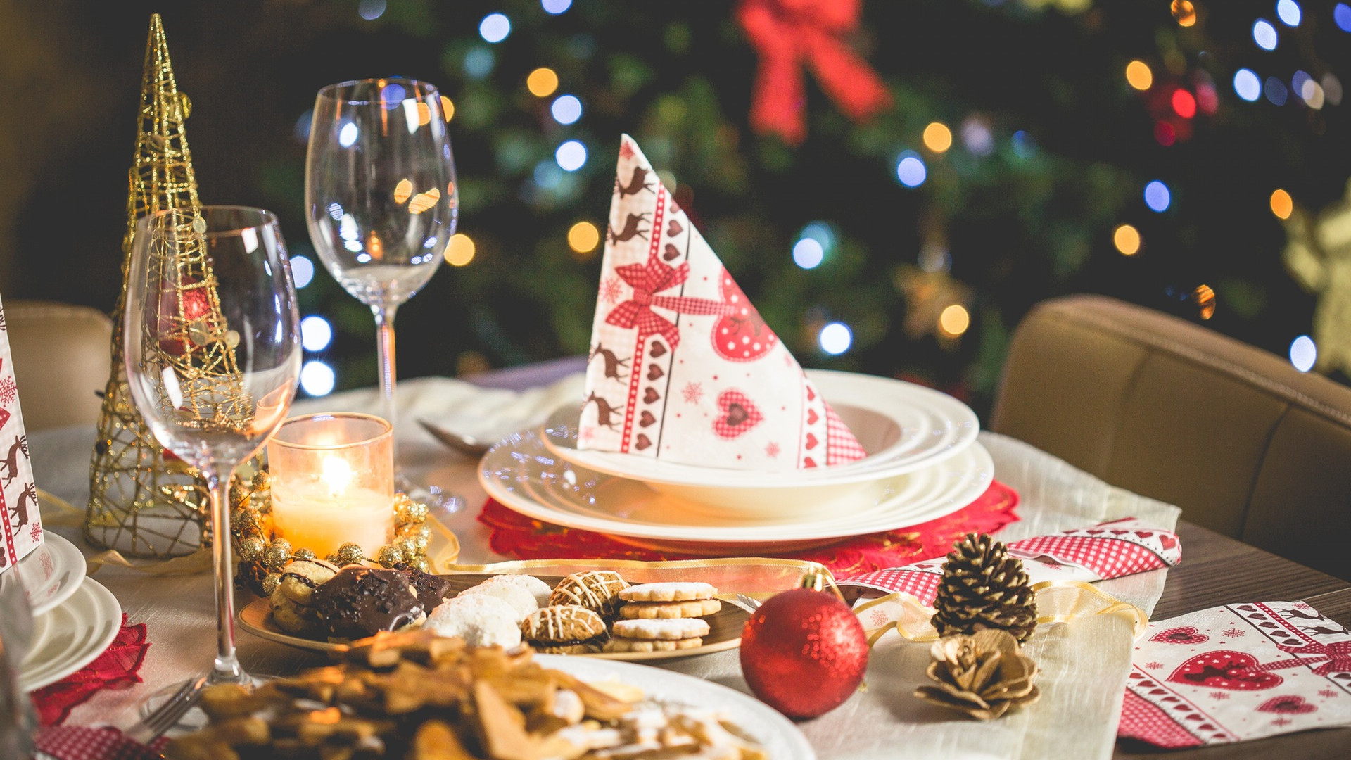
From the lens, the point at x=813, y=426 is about 87.9 cm away.
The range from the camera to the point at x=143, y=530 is 87.8 cm.
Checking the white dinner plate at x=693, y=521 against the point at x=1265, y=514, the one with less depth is the white dinner plate at x=693, y=521.
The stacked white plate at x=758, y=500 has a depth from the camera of 85.7 cm.
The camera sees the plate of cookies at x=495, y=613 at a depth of 71.7 cm.
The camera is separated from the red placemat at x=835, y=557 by 86.1 cm.
